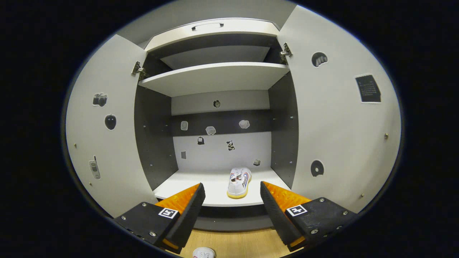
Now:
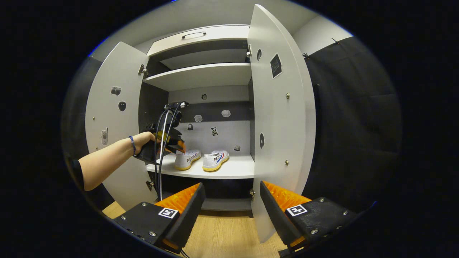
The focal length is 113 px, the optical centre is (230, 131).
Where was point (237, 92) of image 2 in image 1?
[257, 98]
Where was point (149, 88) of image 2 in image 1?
[146, 93]
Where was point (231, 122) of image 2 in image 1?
[250, 134]
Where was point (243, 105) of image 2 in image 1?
[265, 114]
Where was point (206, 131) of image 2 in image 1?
[220, 145]
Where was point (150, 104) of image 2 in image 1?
[149, 115]
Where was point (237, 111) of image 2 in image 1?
[258, 121]
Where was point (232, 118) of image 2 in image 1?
[252, 130]
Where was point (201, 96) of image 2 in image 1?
[213, 103]
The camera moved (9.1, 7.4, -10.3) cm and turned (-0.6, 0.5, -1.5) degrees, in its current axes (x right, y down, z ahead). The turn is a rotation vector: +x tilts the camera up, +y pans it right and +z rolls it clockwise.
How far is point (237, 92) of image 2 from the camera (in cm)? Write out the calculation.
In image 1: (257, 98)
Lens distortion: too large to triangulate
Depth ≈ 64.3 cm
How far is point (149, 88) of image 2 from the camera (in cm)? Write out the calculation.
In image 1: (146, 93)
Lens distortion: too large to triangulate
Depth ≈ 43.2 cm
